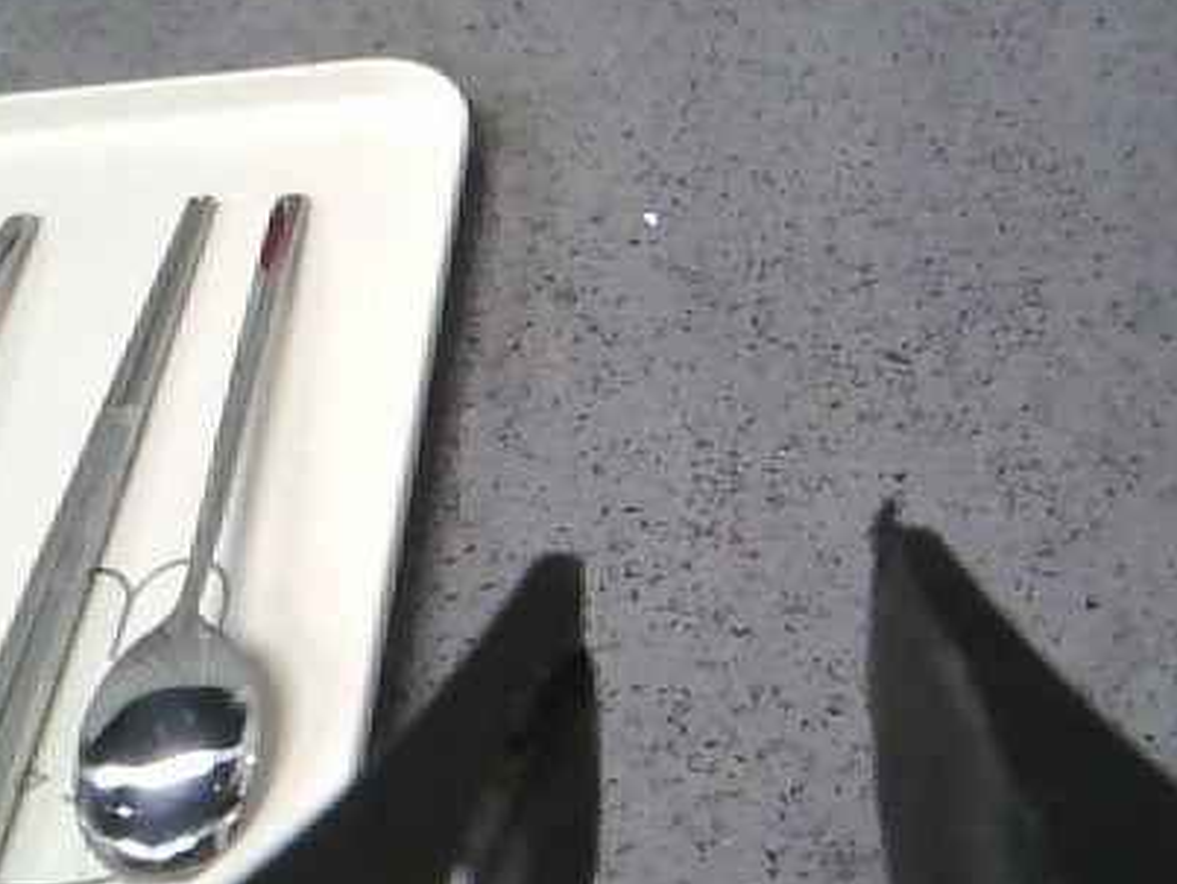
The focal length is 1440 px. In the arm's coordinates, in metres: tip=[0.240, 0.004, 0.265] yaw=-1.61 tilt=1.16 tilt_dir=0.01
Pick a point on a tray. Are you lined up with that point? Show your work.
Tray: at (379, 346)
Spot straight below the gripper: below the picture
Gap right in the picture ≈ -0.106 m
Gap up in the picture ≈ 0.178 m
Picture right, in the arm's axes = (cos(yaw), sin(yaw)) = (cos(-1.61), sin(-1.61)) = (-0.039, -0.999)
Picture up, in the arm's axes = (-sin(yaw), cos(yaw)) = (0.999, -0.039)
Move = gap right * picture right + gap up * picture up = -0.106 * (-0.039, -0.999) + 0.178 * (0.999, -0.039) = (0.182, 0.099) m
New position = tip + move = (0.240, 0.004) + (0.182, 0.099) = (0.422, 0.103) m
Length of the move = sqrt(0.182^2 + 0.099^2) = 0.207 m
Lined up (within 0.02 m)? 0.207 >= 0.02, so no
